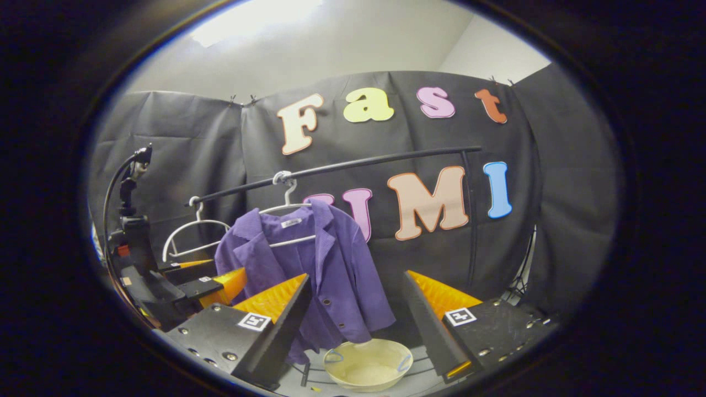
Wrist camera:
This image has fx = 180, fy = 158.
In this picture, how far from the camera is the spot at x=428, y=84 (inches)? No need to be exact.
26 in

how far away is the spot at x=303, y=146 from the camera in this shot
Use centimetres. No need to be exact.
77 cm

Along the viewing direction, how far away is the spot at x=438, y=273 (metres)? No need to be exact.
0.68 m

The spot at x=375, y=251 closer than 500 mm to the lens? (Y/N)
N

